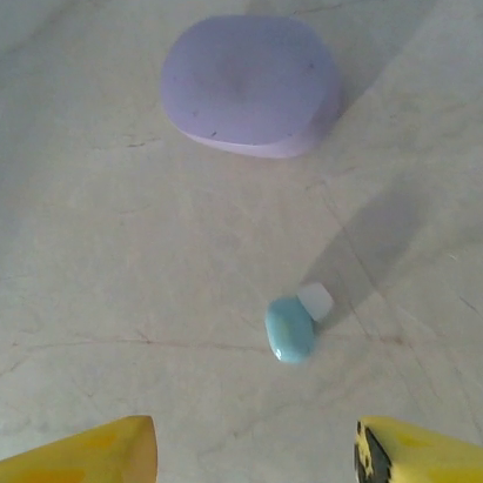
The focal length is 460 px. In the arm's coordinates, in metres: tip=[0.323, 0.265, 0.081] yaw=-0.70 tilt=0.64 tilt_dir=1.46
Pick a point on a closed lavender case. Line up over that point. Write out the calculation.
Closed lavender case: pixel (252, 86)
Where the gripper would land: (332, 381)
Error right in the picture ≈ -0.016 m
Error up in the picture ≈ 0.091 m
Picture right, in the arm's axes = (cos(yaw), sin(yaw)) = (cos(-0.70), sin(-0.70)) = (0.765, -0.644)
Picture up, in the arm's axes = (-sin(yaw), cos(yaw)) = (0.644, 0.765)
Move = error right · picture right + error up · picture up = -0.016 · (0.765, -0.644) + 0.091 · (0.644, 0.765) = (0.046, 0.080) m
Target = tip + move = (0.323, 0.265) + (0.046, 0.080) = (0.369, 0.345) m
Distance to move = √(0.046² + 0.080²) = 0.092 m
Lined up before moving (within 0.02 m)? 0.092 ≥ 0.02, so no
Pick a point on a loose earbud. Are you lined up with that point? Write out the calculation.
Loose earbud: pixel (290, 329)
Where the gripper would land: (332, 381)
Error right in the picture ≈ -0.010 m
Error up in the picture ≈ 0.018 m
Picture right, in the arm's axes = (cos(yaw), sin(yaw)) = (cos(-0.70), sin(-0.70)) = (0.765, -0.644)
Picture up, in the arm's axes = (-sin(yaw), cos(yaw)) = (0.644, 0.765)
Move = error right · picture right + error up · picture up = -0.010 · (0.765, -0.644) + 0.018 · (0.644, 0.765) = (0.004, 0.020) m
Target = tip + move = (0.323, 0.265) + (0.004, 0.020) = (0.327, 0.285) m
Distance to move = √(0.004² + 0.020²) = 0.02040 m
Lined up (within 0.02 m)? 0.02040 ≥ 0.02, so no
